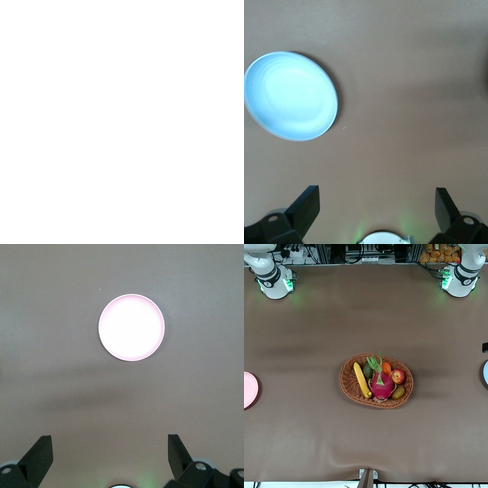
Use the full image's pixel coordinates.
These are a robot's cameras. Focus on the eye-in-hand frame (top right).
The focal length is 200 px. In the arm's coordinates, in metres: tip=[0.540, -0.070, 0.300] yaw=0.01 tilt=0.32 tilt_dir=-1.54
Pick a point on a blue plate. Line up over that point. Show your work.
Blue plate: pixel (289, 95)
Spot straight below the gripper: (384, 97)
Offset right in the picture ≈ -0.211 m
Offset up in the picture ≈ 0.009 m
Picture right, in the arm's axes = (cos(yaw), sin(yaw)) = (cos(0.01), sin(0.01)) = (1.000, 0.010)
Picture up, in the arm's axes = (-sin(yaw), cos(yaw)) = (-0.010, 1.000)
Move = offset right · picture right + offset up · picture up = -0.211 · (1.000, 0.010) + 0.009 · (-0.010, 1.000) = (-0.211, 0.007) m
New position = tip + move = (0.540, -0.070) + (-0.211, 0.007) = (0.329, -0.063) m
Distance to move = √((-0.211)² + 0.007²) = 0.211 m
Lined up already (within 0.02 m)? 0.211 ≥ 0.02, so no
